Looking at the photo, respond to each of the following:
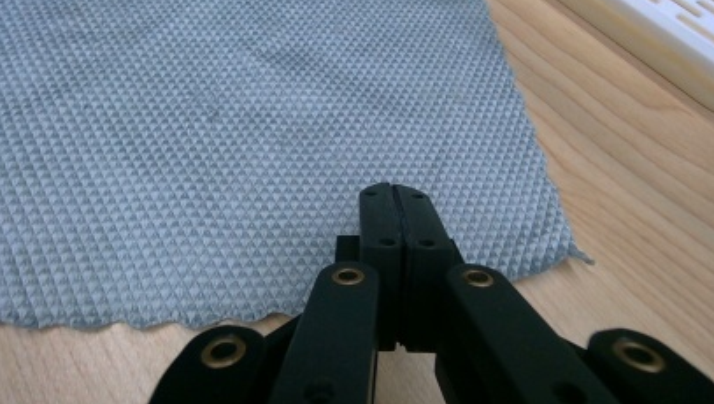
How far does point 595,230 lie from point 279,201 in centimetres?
10.0

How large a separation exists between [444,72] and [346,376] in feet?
0.408

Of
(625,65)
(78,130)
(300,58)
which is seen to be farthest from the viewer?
(625,65)

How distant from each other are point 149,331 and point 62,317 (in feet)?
0.068

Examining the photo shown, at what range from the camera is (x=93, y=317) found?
0.303 feet

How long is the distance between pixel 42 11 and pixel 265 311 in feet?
0.444

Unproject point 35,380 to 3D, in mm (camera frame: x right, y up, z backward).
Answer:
(-73, -40, -86)

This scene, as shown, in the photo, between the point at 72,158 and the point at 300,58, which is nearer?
the point at 72,158

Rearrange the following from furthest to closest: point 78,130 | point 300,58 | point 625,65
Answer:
point 625,65 > point 300,58 > point 78,130

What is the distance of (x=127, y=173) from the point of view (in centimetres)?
11.1

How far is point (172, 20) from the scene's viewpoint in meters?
0.139

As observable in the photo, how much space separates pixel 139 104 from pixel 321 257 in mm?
82

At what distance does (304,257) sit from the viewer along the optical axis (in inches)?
3.94

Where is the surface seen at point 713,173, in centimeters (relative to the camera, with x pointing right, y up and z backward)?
(13.0, 1.1, -13.7)

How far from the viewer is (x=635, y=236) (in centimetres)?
12.2

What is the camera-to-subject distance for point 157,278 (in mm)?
100

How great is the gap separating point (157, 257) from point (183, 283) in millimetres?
11

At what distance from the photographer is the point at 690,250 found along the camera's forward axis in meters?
0.122

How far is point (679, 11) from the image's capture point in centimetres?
16.1

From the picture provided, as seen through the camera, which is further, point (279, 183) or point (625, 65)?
point (625, 65)

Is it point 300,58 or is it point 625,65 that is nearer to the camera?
point 300,58

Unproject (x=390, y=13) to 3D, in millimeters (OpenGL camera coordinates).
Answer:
(14, 79, -159)

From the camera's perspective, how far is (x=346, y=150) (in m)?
0.125
